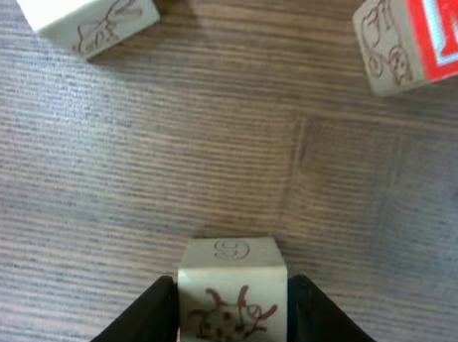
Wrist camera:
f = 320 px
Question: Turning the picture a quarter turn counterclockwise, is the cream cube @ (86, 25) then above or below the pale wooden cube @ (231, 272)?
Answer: Below

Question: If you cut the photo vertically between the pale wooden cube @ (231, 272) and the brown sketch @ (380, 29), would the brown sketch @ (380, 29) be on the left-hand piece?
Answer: No

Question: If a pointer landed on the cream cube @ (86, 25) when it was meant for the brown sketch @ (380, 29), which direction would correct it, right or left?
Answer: Right

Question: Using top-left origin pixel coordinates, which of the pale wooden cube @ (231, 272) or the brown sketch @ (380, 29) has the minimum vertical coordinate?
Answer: The brown sketch

